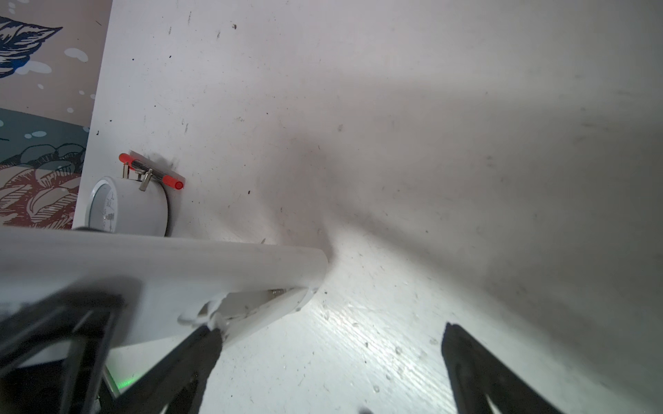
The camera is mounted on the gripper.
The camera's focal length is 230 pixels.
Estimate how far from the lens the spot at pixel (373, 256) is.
14.8 centimeters
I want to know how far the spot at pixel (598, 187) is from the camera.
10.1 centimeters
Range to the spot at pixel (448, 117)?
13.0 centimeters
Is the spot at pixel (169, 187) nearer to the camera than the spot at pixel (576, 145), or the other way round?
the spot at pixel (576, 145)
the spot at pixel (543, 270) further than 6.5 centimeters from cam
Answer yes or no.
yes
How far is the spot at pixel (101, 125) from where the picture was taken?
36.9 centimeters
